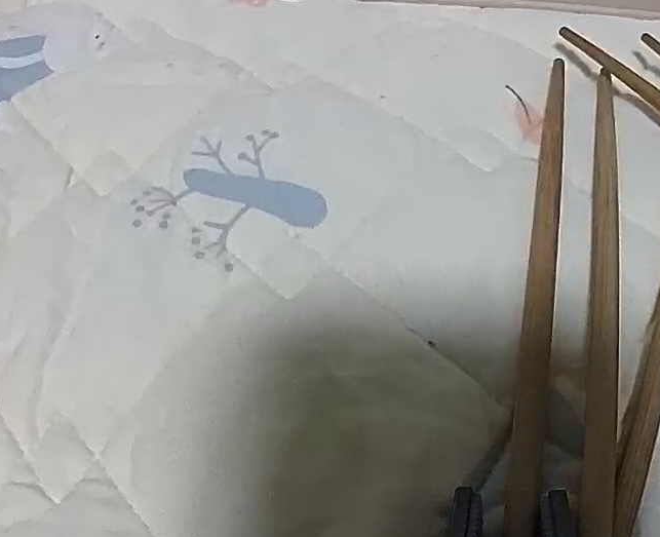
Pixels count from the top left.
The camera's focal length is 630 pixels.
What's the range from the camera to the spot at [168, 309]?
A: 35.9 cm B: 15.9 cm C: 23.9 cm
=> B
What's the camera's distance to the spot at [327, 370]?
A: 14.4 cm B: 48.6 cm C: 32.4 cm D: 21.6 cm
=> A
Depth of the spot at [385, 97] from the viewer?
A: 66.3 cm B: 37.8 cm C: 21.6 cm
=> C
If you stretched a string from the spot at [215, 0] straight to the spot at [385, 97], how long would it be?
A: 6.3 cm B: 20.9 cm C: 3.5 cm D: 11.5 cm
=> D
